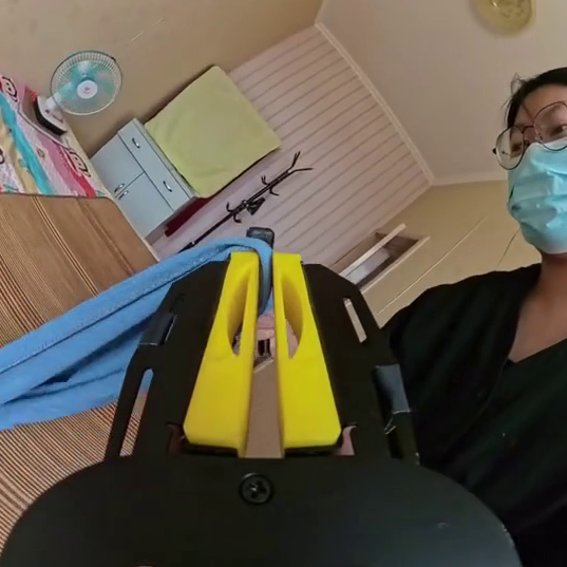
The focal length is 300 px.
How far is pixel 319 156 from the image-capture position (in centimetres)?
313.4

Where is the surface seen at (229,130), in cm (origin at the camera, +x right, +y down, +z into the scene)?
(-50.5, -144.2, 254.6)

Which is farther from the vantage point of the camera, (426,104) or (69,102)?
(426,104)

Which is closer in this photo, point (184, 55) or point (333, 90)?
point (184, 55)

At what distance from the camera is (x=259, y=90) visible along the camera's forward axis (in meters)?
2.85

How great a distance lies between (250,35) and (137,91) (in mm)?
1261

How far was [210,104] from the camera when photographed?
244.2 centimetres

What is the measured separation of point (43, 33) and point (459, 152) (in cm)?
367.0

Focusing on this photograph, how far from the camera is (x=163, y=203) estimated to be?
2.42 metres

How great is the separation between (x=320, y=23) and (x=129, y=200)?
3060 mm

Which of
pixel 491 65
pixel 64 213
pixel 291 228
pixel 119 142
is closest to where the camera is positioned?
pixel 64 213

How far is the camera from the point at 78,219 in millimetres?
1034

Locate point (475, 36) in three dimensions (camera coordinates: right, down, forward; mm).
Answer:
(1498, -1816, 1467)

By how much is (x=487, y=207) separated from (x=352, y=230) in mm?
1536

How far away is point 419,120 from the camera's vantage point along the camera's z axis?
9.491 feet

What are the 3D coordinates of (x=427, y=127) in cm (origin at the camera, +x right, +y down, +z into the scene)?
(166.8, -174.5, 287.7)

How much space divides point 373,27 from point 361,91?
0.88 metres

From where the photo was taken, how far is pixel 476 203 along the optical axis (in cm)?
246.5

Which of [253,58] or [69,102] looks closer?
[69,102]

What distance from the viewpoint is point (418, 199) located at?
3.45 metres

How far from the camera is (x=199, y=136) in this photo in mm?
2499

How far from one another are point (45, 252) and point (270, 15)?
2826 millimetres

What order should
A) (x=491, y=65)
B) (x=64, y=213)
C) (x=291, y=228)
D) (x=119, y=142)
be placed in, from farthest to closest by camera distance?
1. (x=291, y=228)
2. (x=119, y=142)
3. (x=491, y=65)
4. (x=64, y=213)
